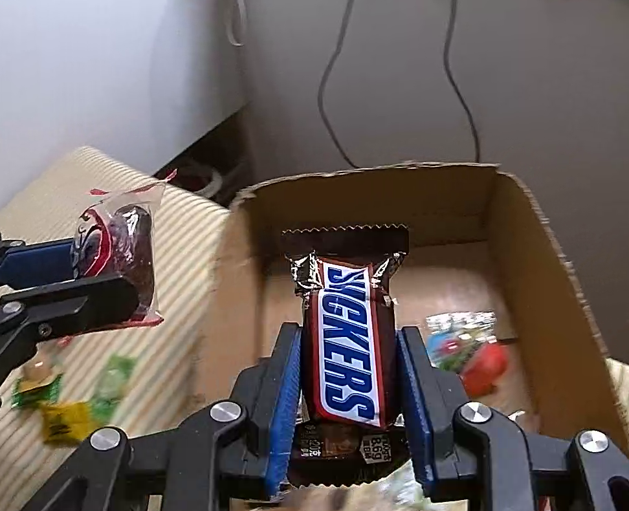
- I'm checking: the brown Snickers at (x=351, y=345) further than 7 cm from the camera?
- Yes
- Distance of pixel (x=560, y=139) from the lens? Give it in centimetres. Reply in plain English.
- Roughly 39.2 cm.
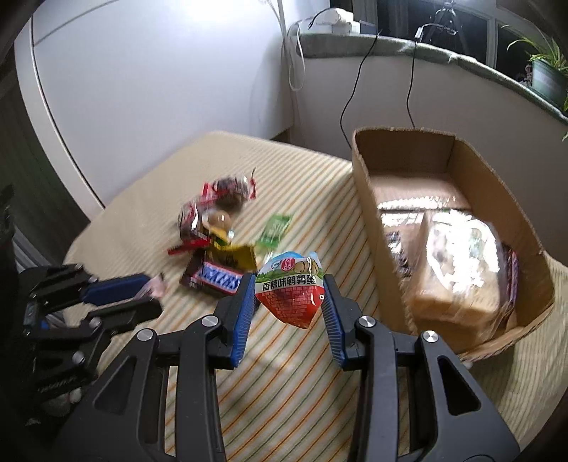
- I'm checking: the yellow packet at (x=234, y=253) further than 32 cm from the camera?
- No
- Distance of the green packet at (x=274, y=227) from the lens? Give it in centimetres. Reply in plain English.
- Roughly 22.8 cm.
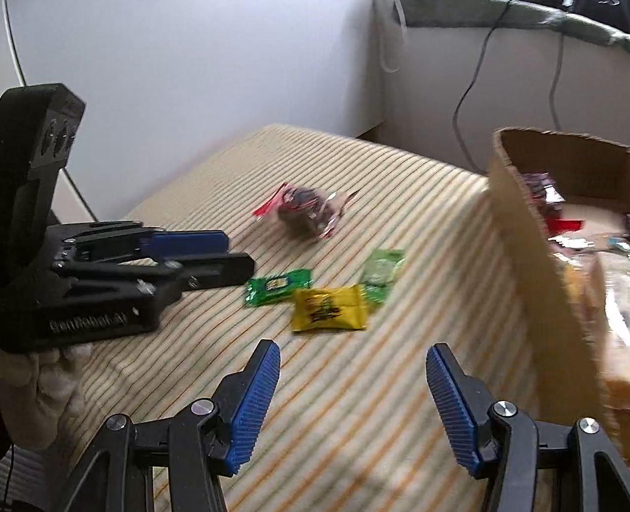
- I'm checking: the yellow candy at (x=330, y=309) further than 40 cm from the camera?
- No
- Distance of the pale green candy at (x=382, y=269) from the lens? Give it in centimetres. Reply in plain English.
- Roughly 20.3 cm.
